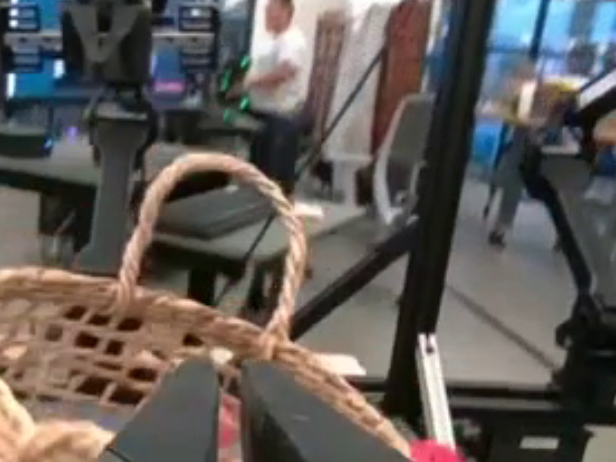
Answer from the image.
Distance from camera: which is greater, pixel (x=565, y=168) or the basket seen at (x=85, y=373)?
Pixel (x=565, y=168)
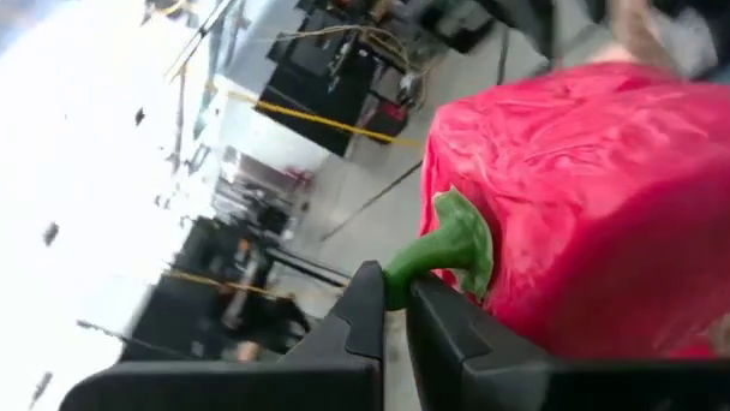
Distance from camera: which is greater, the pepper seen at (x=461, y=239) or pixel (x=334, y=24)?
Pixel (x=334, y=24)
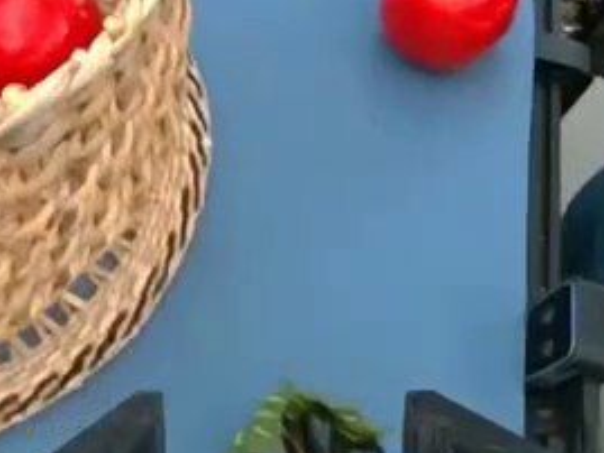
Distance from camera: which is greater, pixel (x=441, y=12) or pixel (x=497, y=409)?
Pixel (x=441, y=12)
